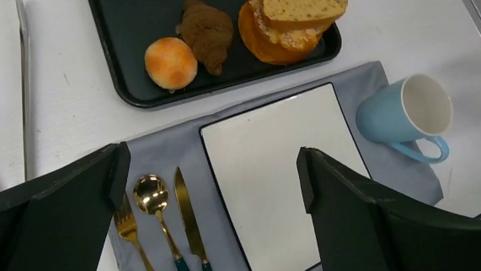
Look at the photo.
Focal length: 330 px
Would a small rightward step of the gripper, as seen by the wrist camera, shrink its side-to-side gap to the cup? yes
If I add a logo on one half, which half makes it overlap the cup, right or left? right
